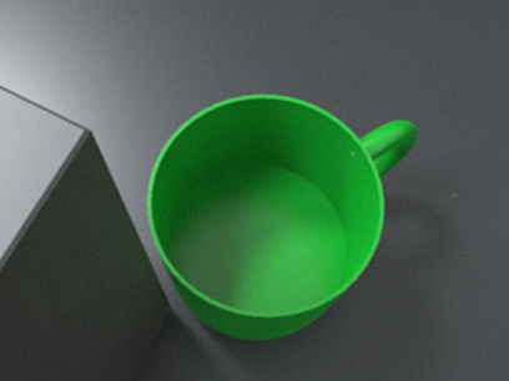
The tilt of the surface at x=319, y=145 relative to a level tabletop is 90 deg.
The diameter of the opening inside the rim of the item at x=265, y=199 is 3.2 in.
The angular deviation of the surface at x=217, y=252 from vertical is 90 deg.
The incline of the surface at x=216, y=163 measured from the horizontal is 88 deg.
